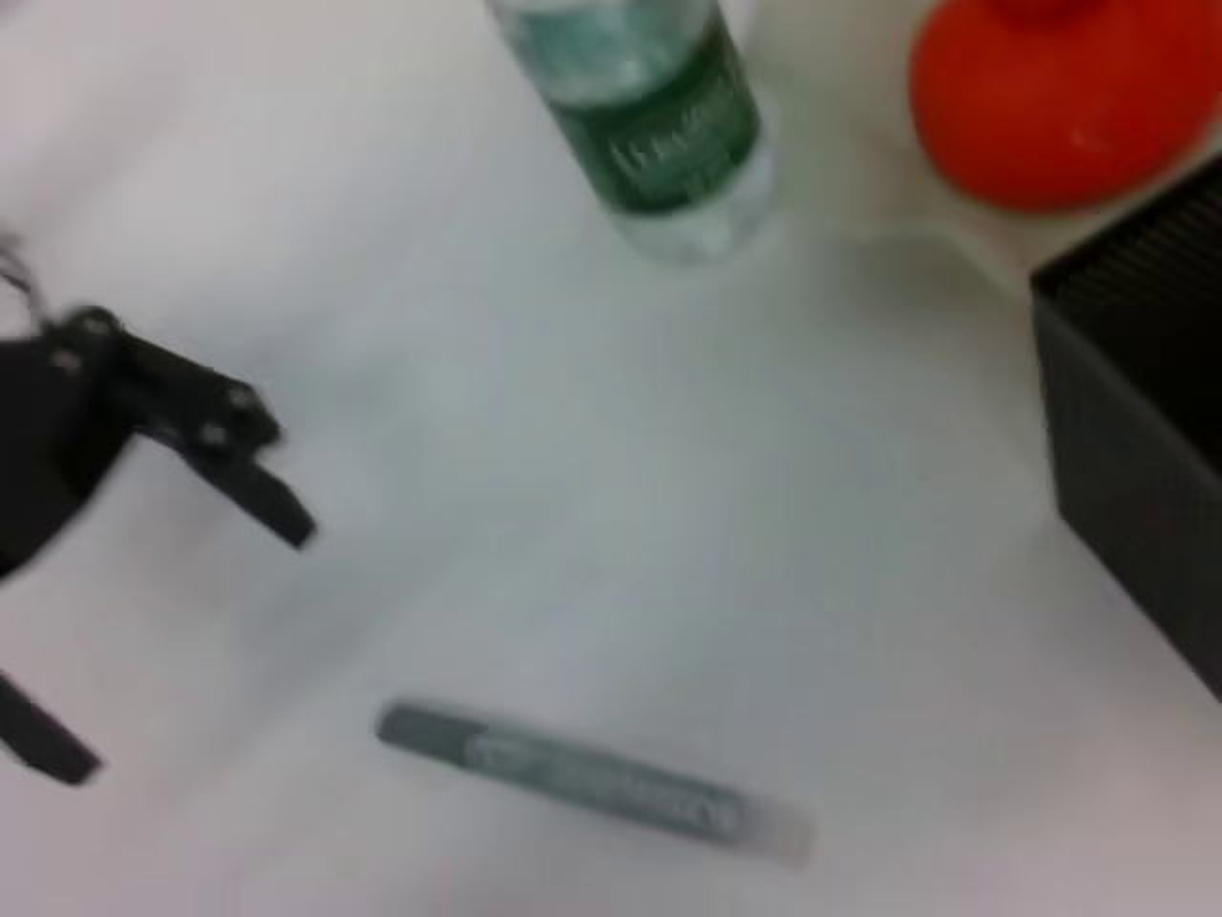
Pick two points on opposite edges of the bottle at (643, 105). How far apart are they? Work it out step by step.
Actual size ≈ 5.7 cm
Endpoints: (571, 149), (736, 50)
Size in pixels = √((736 − 571)² + (149 − 50)²) = 192 px
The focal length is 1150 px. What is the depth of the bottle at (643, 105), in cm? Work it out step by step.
Distance from the camera = focal length × actual size ÷ size in pixels = 1150 × 5.7 ÷ 192 = 34.1 cm
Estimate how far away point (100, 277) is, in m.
0.515
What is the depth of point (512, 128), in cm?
46.4
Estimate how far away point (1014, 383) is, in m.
0.329
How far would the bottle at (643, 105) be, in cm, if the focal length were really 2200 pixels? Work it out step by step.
Distance from the camera = focal length × actual size ÷ size in pixels = 2200 × 5.7 ÷ 192 = 65.3 cm
